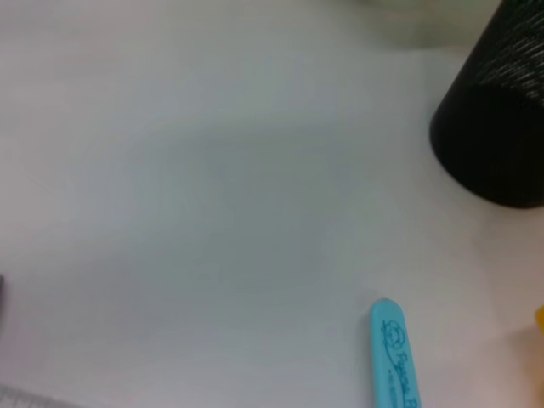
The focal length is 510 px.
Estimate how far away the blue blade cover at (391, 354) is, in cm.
19.1
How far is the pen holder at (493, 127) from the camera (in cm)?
24.2
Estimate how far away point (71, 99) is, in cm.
26.2
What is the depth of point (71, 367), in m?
0.195
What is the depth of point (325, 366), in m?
0.207
